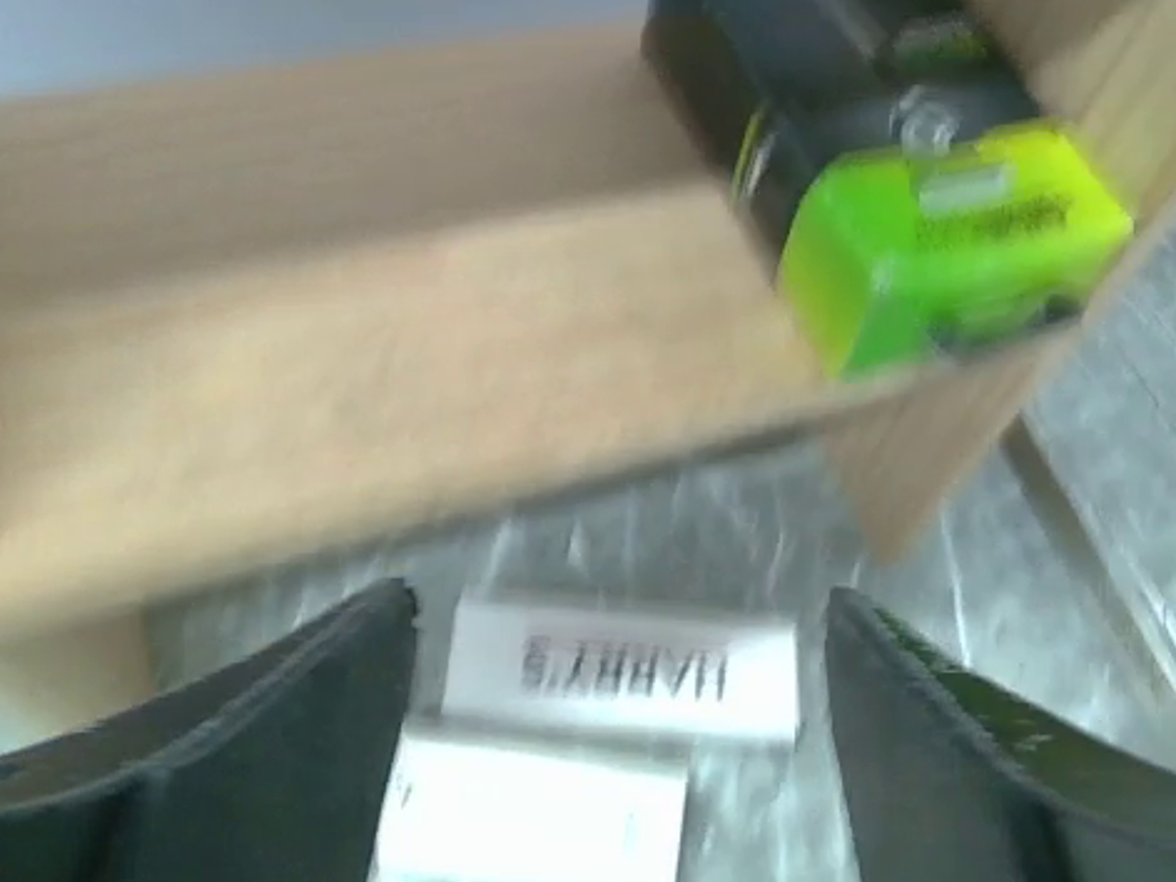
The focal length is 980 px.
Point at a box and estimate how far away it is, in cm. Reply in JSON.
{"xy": [935, 220], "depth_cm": 30.1}
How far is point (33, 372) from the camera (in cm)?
29.1
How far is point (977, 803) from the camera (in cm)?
7.7
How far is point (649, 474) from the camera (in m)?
0.56
